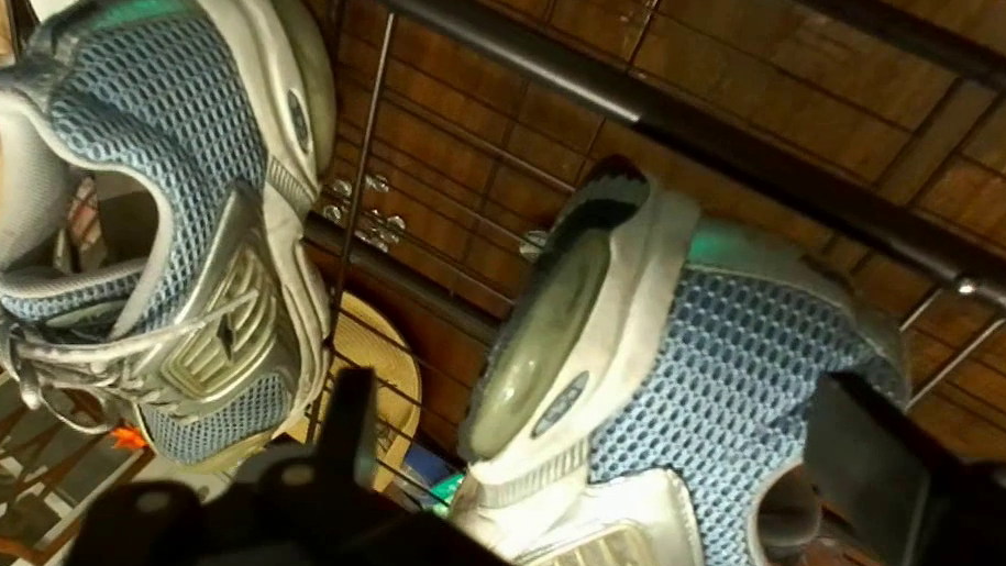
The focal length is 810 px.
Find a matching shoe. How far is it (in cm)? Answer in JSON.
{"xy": [164, 89], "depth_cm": 24.6}
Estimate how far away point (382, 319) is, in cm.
82.6
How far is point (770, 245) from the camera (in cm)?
21.7
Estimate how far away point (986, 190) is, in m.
0.51
